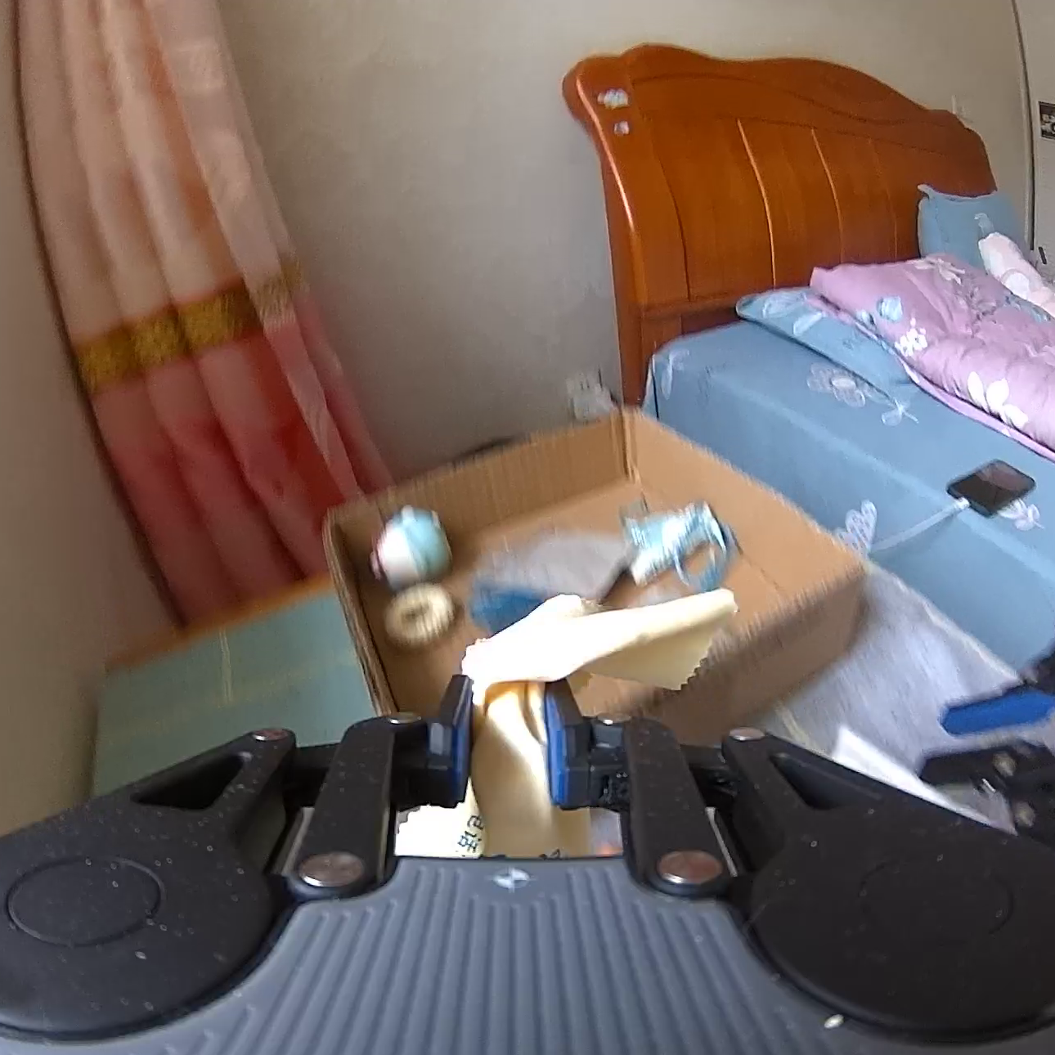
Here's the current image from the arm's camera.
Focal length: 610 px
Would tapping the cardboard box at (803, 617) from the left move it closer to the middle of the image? No.
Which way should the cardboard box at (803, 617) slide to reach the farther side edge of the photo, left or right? Left.
